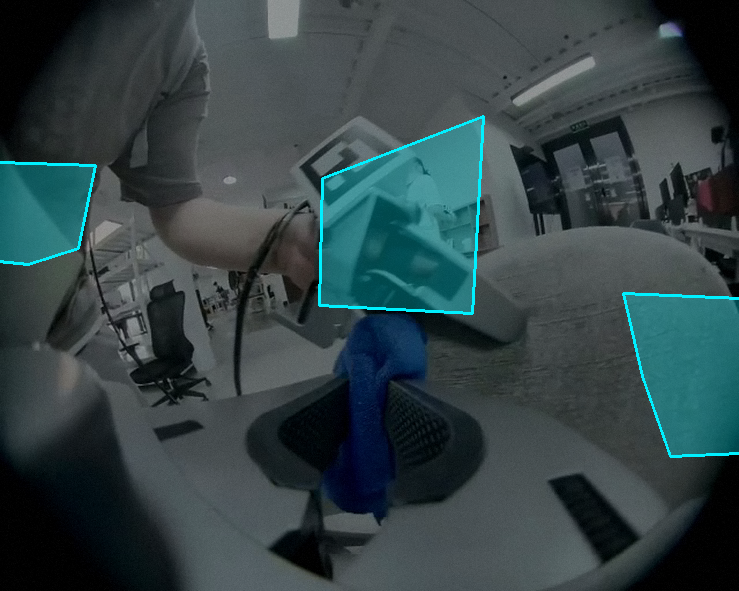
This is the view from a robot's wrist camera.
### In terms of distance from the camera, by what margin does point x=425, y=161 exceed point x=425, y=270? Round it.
The gap is 230 centimeters.

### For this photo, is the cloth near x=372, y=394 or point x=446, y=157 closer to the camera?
The cloth near x=372, y=394 is closer.

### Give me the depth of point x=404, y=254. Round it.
10 centimeters or so.

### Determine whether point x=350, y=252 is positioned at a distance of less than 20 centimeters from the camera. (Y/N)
Y

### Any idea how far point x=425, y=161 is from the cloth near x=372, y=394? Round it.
Close to 331 centimeters.

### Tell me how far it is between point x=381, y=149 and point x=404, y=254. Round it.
Roughly 7 centimeters in a straight line.

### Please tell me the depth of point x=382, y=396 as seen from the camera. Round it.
It's about 9 centimeters away.

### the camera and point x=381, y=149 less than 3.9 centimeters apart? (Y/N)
N

